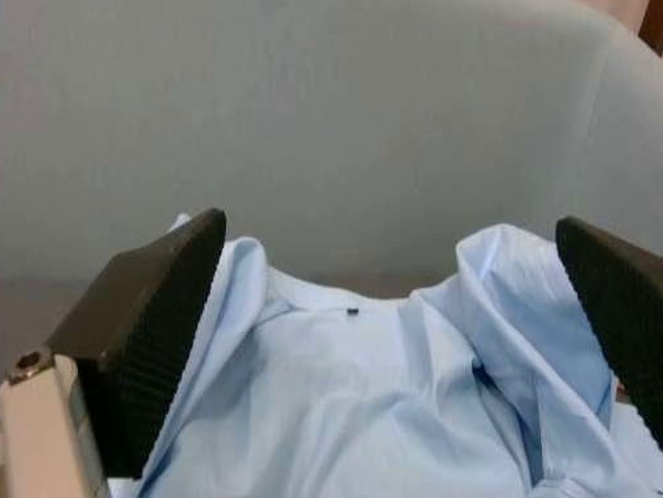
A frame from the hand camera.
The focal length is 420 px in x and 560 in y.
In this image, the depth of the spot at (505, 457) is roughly 34 cm.
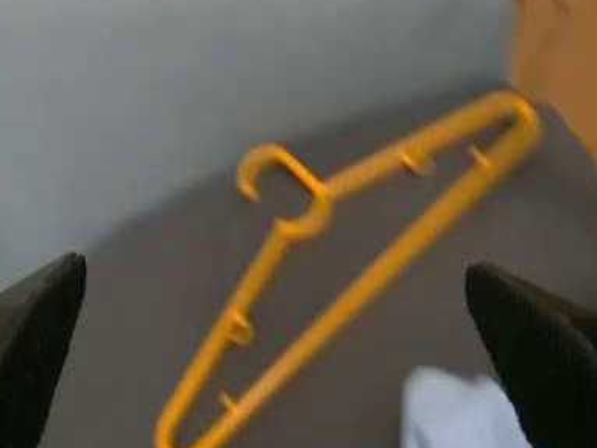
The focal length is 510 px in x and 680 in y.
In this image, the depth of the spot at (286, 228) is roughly 54 cm.
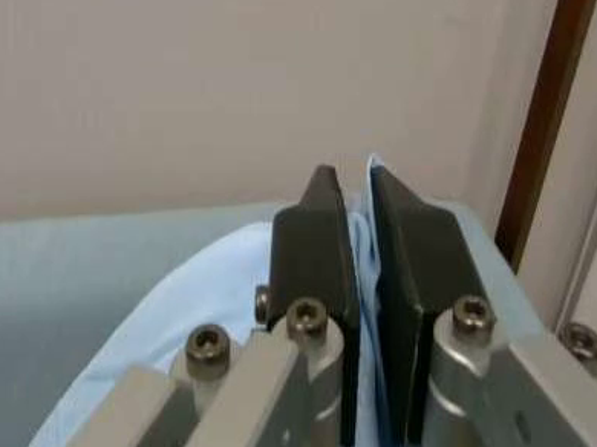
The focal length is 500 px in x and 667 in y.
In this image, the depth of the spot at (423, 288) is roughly 10 cm.
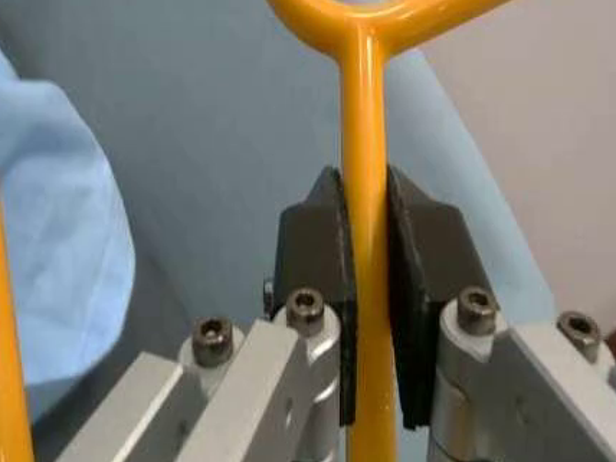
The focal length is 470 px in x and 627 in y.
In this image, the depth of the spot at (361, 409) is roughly 11 cm.
